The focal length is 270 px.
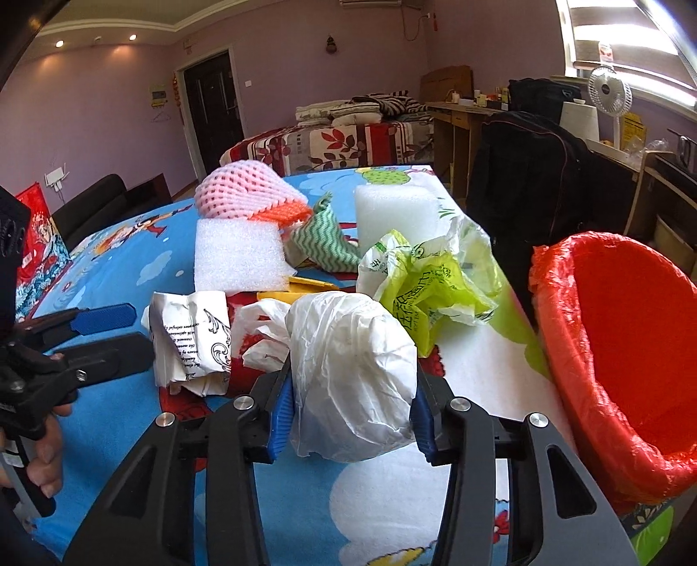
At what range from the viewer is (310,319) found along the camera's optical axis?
0.10 metres

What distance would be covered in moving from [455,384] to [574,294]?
0.373 ft

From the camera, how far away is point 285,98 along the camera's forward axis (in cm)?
290.2

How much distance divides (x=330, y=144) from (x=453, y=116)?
3.478 feet

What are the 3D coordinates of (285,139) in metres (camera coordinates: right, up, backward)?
(-0.556, 1.261, -1.981)

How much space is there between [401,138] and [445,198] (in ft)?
6.41

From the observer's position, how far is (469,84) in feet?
5.22

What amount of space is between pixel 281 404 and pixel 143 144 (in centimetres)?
388.4

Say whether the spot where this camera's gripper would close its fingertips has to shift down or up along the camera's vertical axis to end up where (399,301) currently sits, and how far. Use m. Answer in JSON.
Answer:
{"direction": "up", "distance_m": 0.028}

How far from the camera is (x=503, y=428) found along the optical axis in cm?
6.5

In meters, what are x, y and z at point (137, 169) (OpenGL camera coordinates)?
(-2.619, 1.450, -2.266)

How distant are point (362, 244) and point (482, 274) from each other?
0.338ft

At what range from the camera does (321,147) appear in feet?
6.63

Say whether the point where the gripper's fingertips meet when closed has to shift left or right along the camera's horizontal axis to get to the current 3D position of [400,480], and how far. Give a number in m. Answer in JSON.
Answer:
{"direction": "right", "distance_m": 0.024}

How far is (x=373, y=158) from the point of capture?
205.9 cm

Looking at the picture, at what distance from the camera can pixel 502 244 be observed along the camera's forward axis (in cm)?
83.1

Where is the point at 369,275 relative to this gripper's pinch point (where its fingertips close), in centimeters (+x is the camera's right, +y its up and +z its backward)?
(1.0, 4.4, -3.5)

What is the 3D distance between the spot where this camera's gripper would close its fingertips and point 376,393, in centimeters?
5.0

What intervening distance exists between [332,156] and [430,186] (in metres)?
1.93

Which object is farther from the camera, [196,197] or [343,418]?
[196,197]

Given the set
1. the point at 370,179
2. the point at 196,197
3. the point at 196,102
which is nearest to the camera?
the point at 196,197

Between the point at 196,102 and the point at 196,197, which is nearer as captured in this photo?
the point at 196,197

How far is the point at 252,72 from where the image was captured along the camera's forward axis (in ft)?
8.64

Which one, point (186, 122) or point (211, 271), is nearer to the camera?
point (211, 271)

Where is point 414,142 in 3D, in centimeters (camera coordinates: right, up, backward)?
(53.0, 120.9, -196.0)

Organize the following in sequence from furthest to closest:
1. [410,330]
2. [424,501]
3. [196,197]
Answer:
[196,197] > [410,330] > [424,501]

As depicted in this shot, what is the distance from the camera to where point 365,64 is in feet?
8.48
